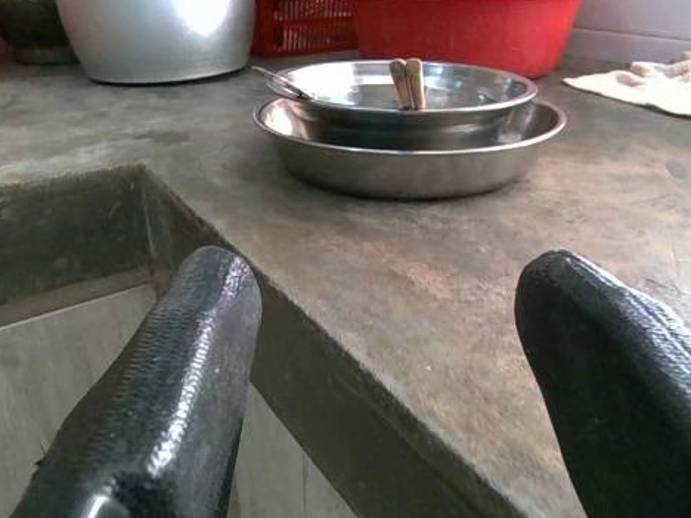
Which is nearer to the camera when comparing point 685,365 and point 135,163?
point 685,365

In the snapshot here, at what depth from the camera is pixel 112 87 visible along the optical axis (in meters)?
0.60

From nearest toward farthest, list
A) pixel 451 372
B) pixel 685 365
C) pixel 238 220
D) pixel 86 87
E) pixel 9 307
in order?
pixel 685 365, pixel 451 372, pixel 238 220, pixel 9 307, pixel 86 87

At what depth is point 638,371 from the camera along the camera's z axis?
0.224 ft

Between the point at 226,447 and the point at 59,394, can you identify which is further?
the point at 59,394

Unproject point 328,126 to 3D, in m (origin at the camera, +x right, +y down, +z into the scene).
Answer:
(-0.009, -0.073, 0.325)

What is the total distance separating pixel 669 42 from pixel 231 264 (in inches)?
28.14

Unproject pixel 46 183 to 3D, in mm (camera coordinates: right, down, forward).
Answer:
(-182, -46, 361)

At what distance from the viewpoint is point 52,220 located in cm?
37.1

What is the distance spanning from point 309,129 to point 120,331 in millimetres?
210

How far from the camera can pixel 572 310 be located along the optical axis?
0.09 meters

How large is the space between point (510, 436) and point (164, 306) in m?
0.13

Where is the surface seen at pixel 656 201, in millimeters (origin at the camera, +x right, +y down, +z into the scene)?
(172, -32, 331)

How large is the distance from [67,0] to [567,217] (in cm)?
51.2

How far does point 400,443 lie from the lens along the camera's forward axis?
0.19m

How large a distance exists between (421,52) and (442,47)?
0.02 m

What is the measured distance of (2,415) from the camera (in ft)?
1.34

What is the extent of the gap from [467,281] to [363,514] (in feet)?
0.33

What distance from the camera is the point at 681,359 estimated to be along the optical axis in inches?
2.61

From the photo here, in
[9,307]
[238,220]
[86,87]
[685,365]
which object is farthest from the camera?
[86,87]

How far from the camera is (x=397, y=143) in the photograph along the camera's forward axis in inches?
12.47

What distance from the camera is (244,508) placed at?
1.659ft

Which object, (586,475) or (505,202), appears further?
(505,202)
